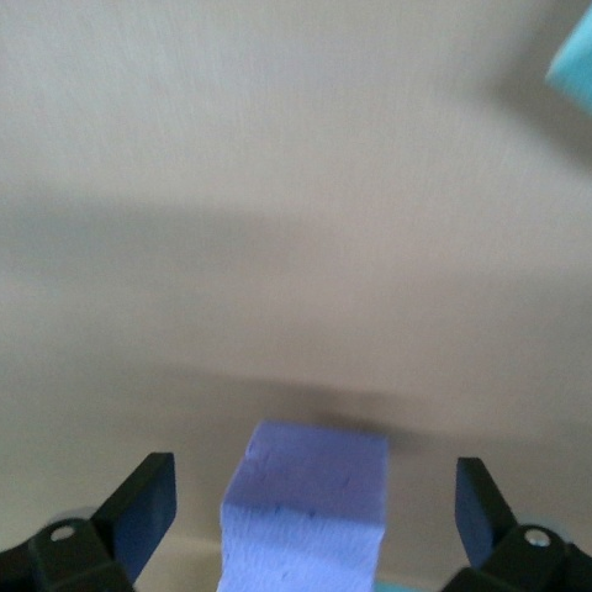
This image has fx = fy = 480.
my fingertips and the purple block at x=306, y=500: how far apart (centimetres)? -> 0.8 cm
